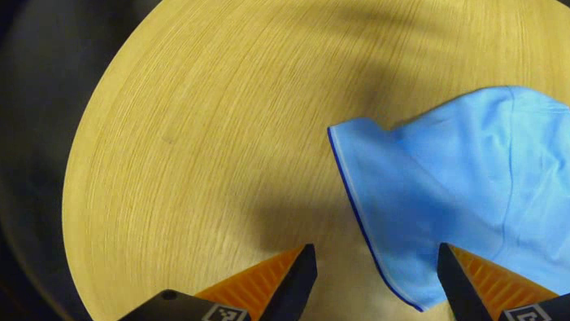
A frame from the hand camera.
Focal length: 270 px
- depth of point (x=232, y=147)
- 0.191m
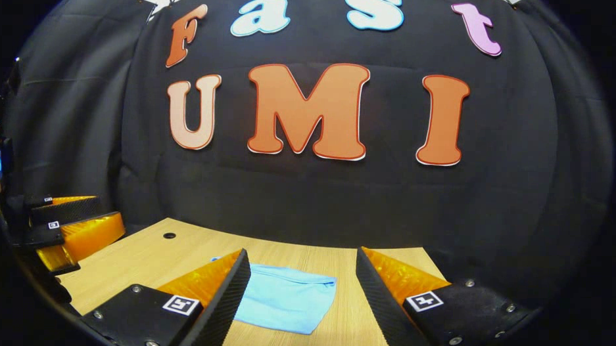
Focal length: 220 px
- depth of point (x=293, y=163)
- 0.599m
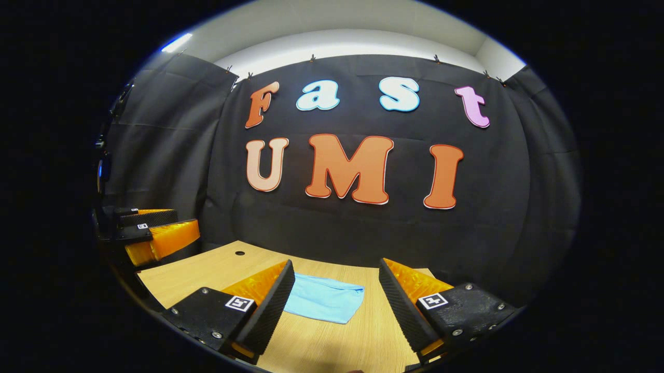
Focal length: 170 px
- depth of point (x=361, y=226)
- 0.642m
